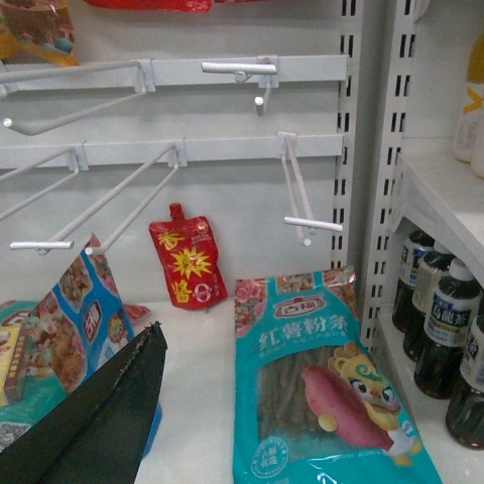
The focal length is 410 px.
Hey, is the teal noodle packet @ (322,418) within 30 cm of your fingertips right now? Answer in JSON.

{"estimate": false}

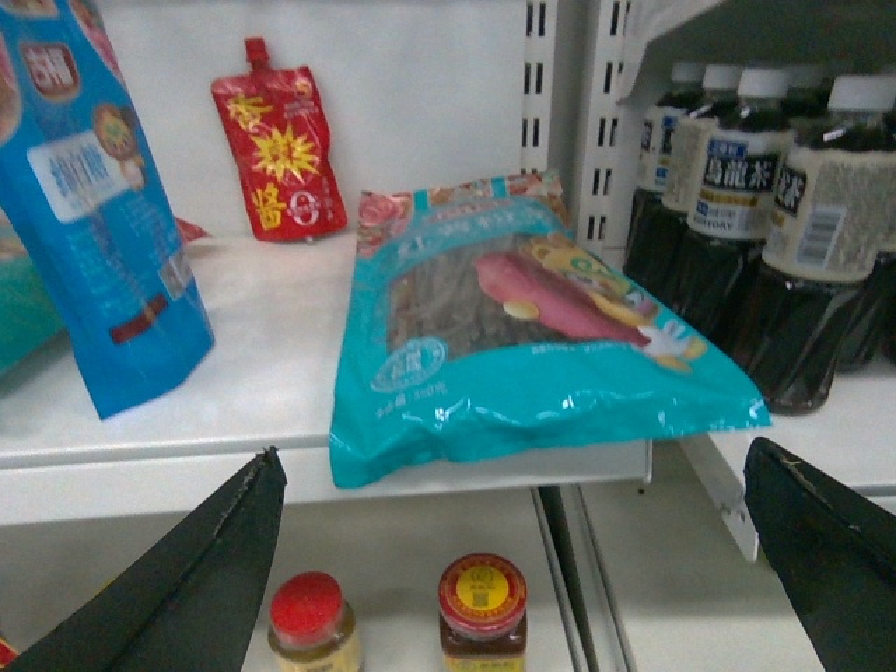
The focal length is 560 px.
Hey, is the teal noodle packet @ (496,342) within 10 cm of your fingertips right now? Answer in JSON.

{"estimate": false}

